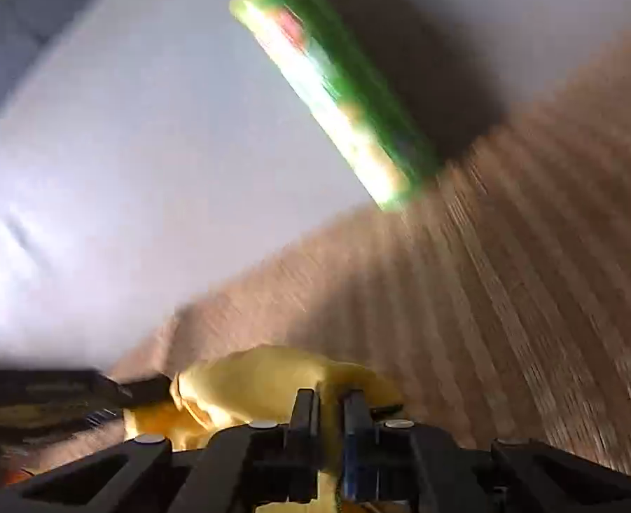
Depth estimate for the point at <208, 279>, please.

I'd say 537 millimetres.

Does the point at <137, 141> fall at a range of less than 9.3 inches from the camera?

no

